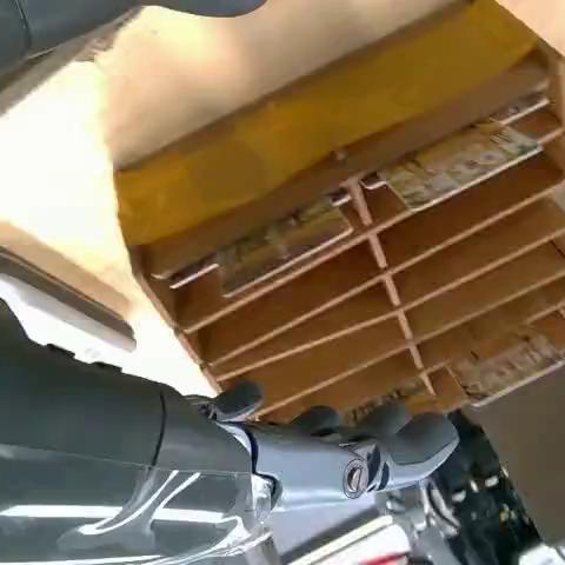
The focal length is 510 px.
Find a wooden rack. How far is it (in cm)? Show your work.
Position in the image: (350, 328)
Endpoints: (207, 373), (549, 198)
Apparent size = √((549 − 207)² + (373 − 198)²) = 384 px
True size ≈ 20.1 cm
Distance = focal length × true size / apparent size = 510 × 20.1 / 384 = 26.7 cm
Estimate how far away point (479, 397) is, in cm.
26.8
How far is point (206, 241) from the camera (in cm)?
23.1
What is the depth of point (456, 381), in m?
0.29
